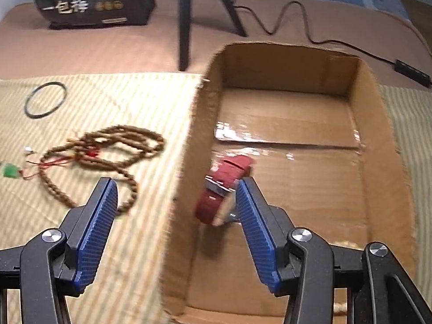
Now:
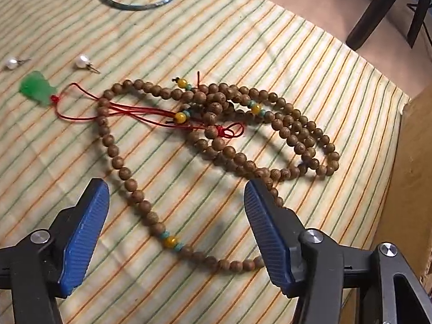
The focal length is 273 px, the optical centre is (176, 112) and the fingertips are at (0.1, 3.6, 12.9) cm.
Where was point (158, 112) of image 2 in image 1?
[65, 158]
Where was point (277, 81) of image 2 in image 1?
[123, 117]
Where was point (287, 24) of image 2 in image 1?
[126, 82]
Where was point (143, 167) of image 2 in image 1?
[65, 185]
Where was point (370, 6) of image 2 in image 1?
[180, 33]
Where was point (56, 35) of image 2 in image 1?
[13, 143]
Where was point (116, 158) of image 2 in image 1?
[51, 184]
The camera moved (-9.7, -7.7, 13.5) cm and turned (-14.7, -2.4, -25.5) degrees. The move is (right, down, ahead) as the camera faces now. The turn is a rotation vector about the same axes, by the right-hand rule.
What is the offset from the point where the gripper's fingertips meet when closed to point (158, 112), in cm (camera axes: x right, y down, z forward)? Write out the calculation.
Same point in image 1: (65, 158)
Lens distortion: too large to triangulate
Depth by eye ≈ 15.5 cm
Right of the camera = (x − centre x) × depth ÷ focal length = (158 − 176) × 15.5 ÷ 273 = -1.0 cm
Down from the camera = (y − centre y) × depth ÷ focal length = (112 − 112) × 15.5 ÷ 273 = 0.0 cm
Offset = (right, down, depth) − fingertips = (-1.0, 0.0, 15.5) − (0.1, 3.6, 12.9) = (-1.1, -3.6, 2.6) cm
Between the fingers? no
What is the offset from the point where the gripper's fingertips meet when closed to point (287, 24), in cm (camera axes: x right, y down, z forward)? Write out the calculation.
Same point in image 1: (126, 82)
Lens distortion: too large to triangulate
Depth by eye ≈ 19.9 cm
Right of the camera ≈ 9.0 cm
Down from the camera ≈ -7.2 cm
Offset = (right, down, depth) − fingertips = (9.0, -7.2, 19.9) − (0.1, 3.6, 12.9) = (8.9, -10.8, 7.0) cm
Between the fingers? no
